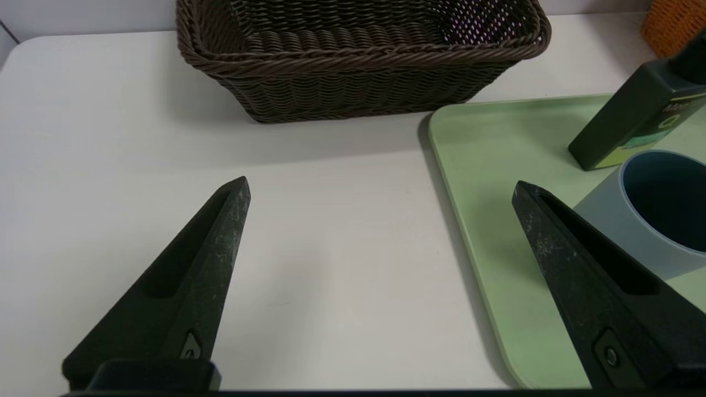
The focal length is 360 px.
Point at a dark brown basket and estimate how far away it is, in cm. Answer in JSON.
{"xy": [312, 59], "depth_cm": 25.4}
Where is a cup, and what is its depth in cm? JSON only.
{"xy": [663, 189], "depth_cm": 23.3}
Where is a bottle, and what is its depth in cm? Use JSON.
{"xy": [660, 95], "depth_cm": 25.8}
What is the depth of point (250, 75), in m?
0.253
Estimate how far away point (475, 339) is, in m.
0.256
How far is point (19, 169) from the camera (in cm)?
31.2
